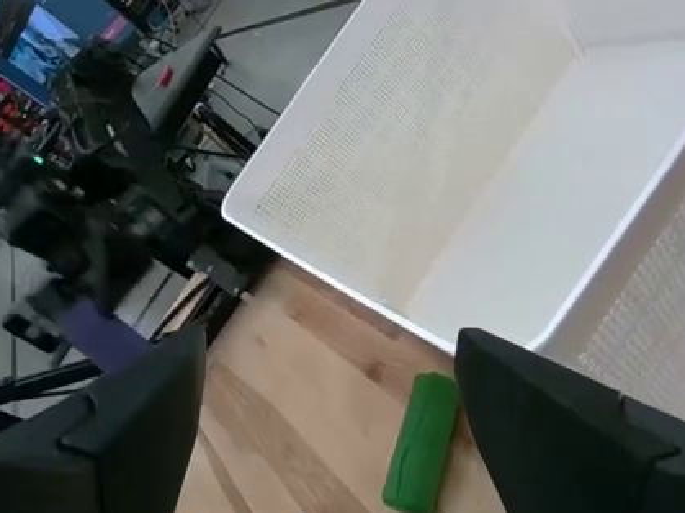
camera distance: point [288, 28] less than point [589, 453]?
No.
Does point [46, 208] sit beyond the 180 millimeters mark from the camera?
Yes.
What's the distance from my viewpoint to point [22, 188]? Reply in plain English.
Its depth is about 448 millimeters.
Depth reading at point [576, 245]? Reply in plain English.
It's about 450 millimeters away.
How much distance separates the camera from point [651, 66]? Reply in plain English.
I'd say 494 millimeters.
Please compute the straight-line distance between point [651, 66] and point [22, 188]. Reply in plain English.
Around 567 millimeters.
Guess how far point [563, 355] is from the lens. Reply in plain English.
Point [563, 355] sits about 193 millimeters away.
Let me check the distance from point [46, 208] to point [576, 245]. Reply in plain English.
442 millimeters
